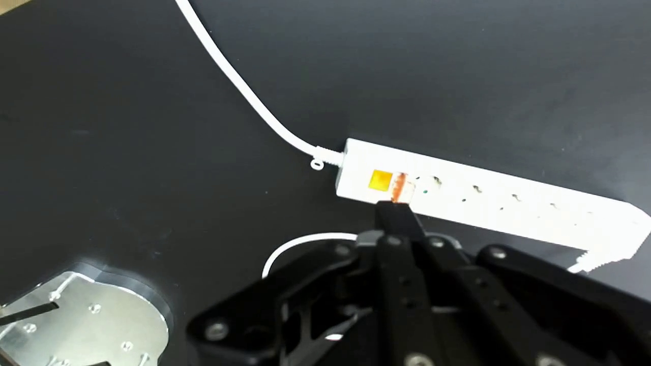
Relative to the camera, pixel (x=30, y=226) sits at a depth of 43 centimetres.
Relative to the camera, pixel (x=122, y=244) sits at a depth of 44 centimetres.
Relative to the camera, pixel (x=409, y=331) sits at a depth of 8 centimetres.
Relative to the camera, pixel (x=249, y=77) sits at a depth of 36 centimetres.
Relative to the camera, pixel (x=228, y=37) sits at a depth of 34 centimetres.
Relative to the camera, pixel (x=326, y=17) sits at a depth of 33 centimetres.
